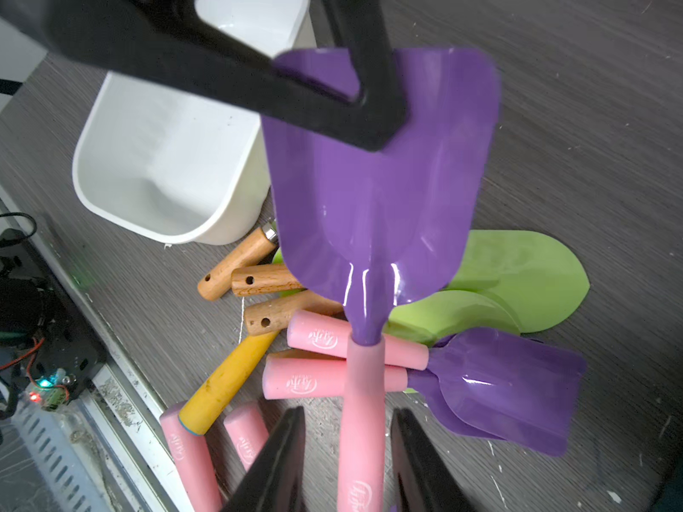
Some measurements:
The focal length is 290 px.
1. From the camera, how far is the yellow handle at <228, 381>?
Looks like 220 millimetres.
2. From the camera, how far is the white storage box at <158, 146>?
Looks like 313 millimetres.
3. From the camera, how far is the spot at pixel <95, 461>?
Looks like 279 millimetres.
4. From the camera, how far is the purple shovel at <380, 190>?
Looks like 99 millimetres.
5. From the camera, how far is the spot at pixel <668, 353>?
Looks like 189 millimetres.
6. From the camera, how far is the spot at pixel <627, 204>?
Looks like 209 millimetres.
